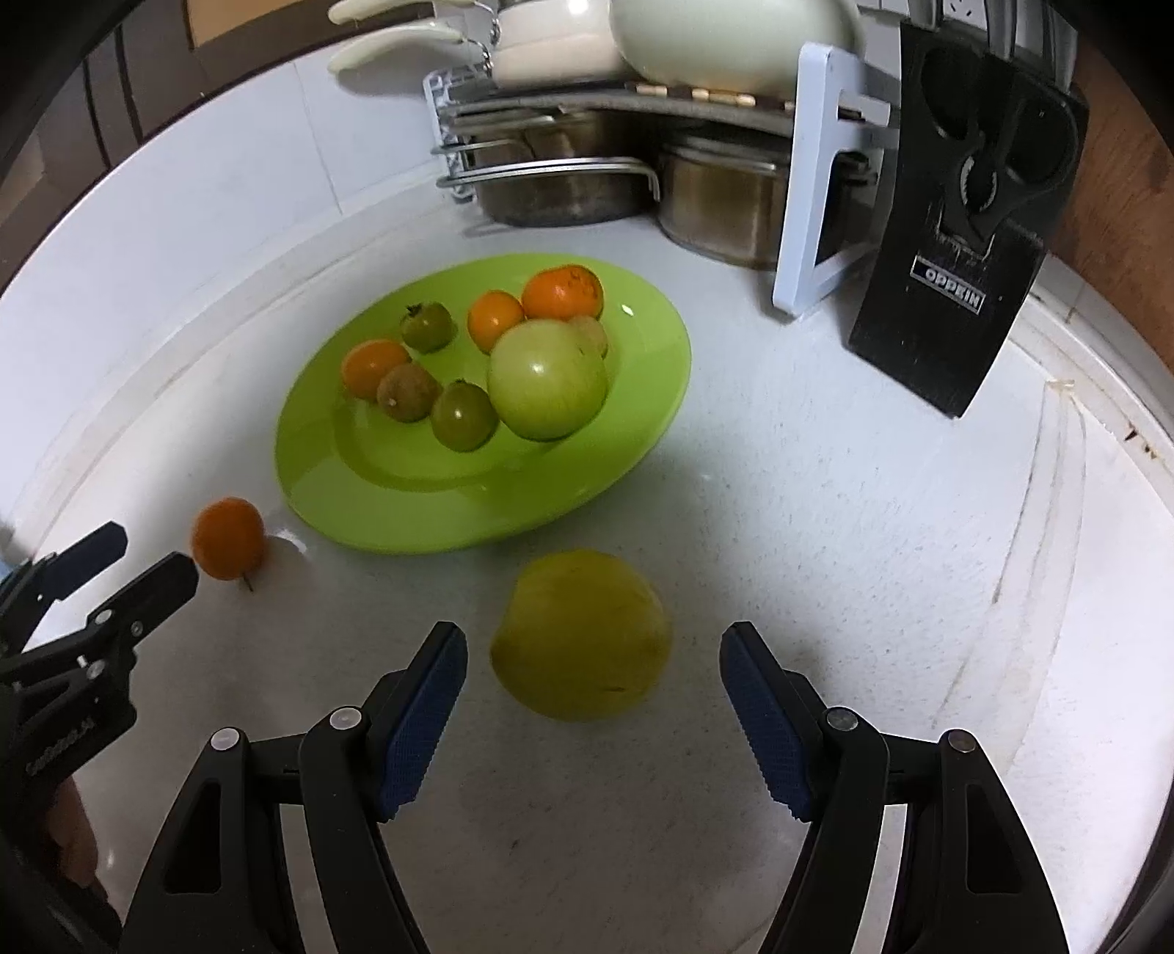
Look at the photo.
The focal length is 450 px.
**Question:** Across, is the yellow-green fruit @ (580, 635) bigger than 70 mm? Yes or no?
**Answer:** no

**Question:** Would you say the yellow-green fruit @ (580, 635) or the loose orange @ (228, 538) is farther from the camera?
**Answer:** the loose orange

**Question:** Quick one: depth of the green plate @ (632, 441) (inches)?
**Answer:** approx. 7 in

